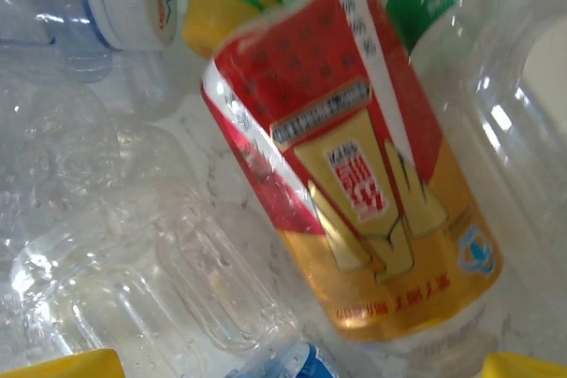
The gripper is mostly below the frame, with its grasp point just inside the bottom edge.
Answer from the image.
**Question:** Does reaching the green bottle mean moving the hand left or right?
**Answer:** Right.

**Question:** After a 15 centimetres push forward along its pointing axis, is the end effector still shy of the green bottle?
**Answer:** No.

